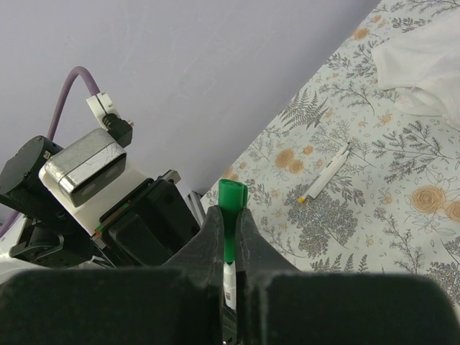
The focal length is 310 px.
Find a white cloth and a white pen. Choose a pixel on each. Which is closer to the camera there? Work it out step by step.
White cloth: pixel (456, 66), depth: about 40.3 cm
White pen: pixel (326, 174), depth: about 53.1 cm
Depths: 40.3 < 53.1
Closer: white cloth
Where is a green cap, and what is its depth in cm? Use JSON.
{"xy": [231, 190], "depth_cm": 13.8}
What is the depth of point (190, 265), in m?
0.080
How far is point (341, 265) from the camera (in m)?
0.454
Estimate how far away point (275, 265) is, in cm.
8.1
